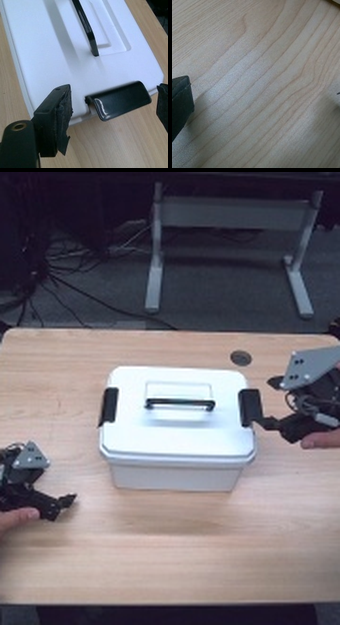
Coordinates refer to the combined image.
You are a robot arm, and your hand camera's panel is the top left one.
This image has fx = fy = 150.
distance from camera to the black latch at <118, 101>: 15.8cm
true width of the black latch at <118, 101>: 3.0cm
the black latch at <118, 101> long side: 6.7cm
